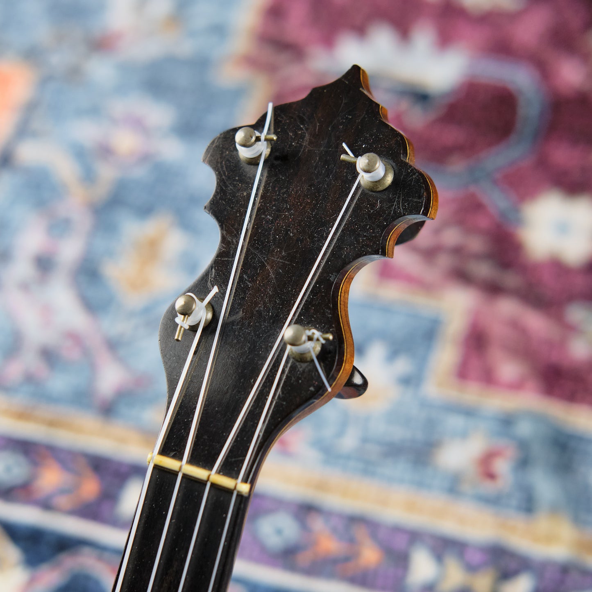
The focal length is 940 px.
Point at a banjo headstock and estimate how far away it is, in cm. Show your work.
Location: (286, 270)
Edges: (209, 468), (363, 71)
Size in the image = √((363 − 209)² + (468 − 71)²) = 426 px
Physical size ≈ 13.8 cm
Distance from the camera = focal length × physical size / size in the image = 940 × 13.8 / 426 = 30.5 cm
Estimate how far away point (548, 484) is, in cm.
44.7
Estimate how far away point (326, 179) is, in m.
0.310
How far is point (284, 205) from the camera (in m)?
0.313
